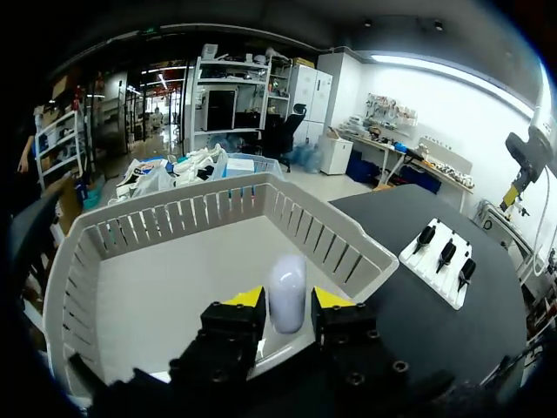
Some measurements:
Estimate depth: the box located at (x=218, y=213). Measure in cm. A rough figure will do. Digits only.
27
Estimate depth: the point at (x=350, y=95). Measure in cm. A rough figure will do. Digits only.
310
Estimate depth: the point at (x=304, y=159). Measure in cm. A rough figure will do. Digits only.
293
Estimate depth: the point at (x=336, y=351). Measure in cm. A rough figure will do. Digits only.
6
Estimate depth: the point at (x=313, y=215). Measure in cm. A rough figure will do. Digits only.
24
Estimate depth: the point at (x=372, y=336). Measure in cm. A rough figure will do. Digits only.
6
